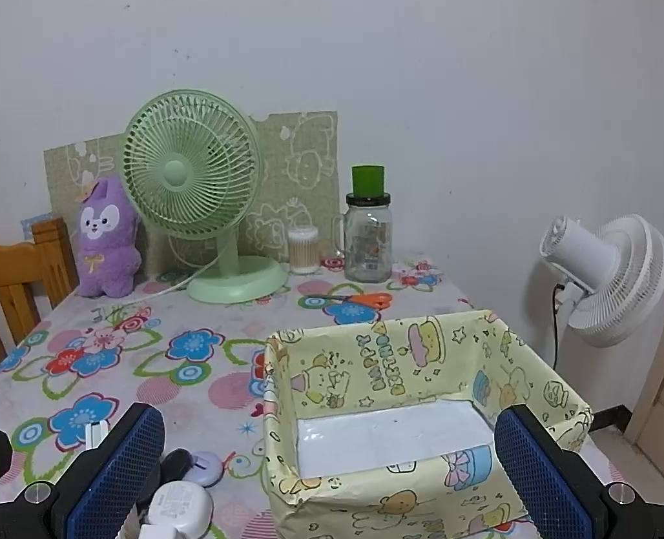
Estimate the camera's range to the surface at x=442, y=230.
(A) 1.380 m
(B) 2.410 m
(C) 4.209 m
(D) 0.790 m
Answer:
D
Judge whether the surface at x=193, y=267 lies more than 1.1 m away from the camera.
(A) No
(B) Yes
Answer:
A
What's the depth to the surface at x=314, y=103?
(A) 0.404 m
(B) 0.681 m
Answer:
B
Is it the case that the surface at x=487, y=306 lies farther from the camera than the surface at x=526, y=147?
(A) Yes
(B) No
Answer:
A
